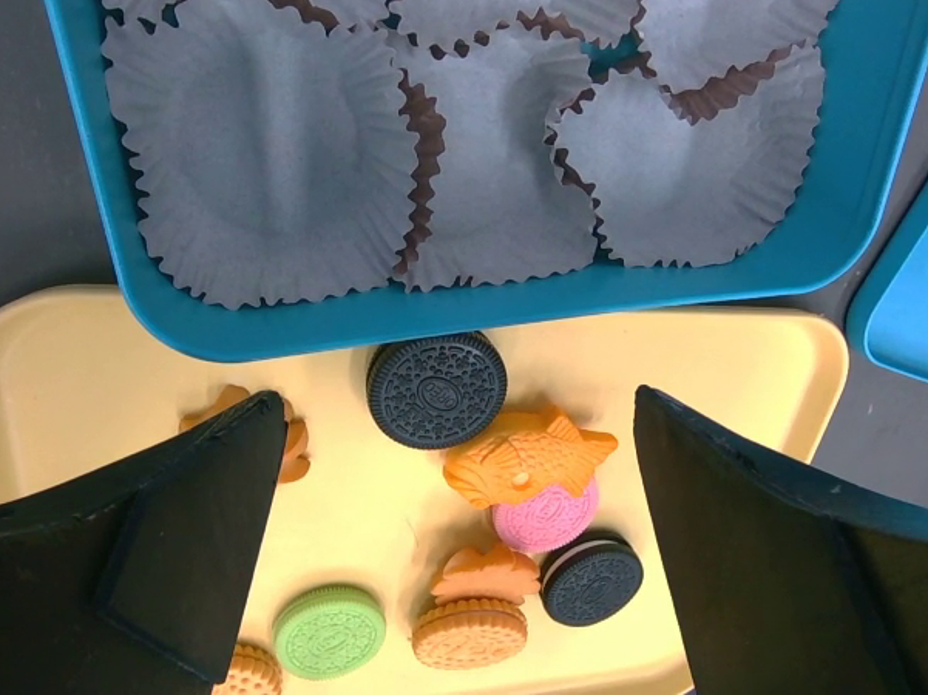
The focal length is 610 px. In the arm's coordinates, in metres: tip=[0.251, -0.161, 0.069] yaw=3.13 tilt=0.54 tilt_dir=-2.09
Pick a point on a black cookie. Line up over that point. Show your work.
Black cookie: at (436, 389)
Spot straight below the gripper: (420, 337)
Gap right in the picture ≈ 0.004 m
Gap up in the picture ≈ -0.019 m
Picture right, in the arm's axes = (cos(yaw), sin(yaw)) = (cos(3.13), sin(3.13)) = (-1.000, 0.012)
Picture up, in the arm's axes = (-sin(yaw), cos(yaw)) = (-0.012, -1.000)
Move = gap right * picture right + gap up * picture up = 0.004 * (-1.000, 0.012) + (-0.019) * (-0.012, -1.000) = (-0.004, 0.019) m
New position = tip + move = (0.251, -0.161) + (-0.004, 0.019) = (0.247, -0.142) m
Distance to move = sqrt((-0.004)^2 + 0.019^2) = 0.019 m
Already lined up (within 0.02 m)? 0.019 < 0.02, so yes
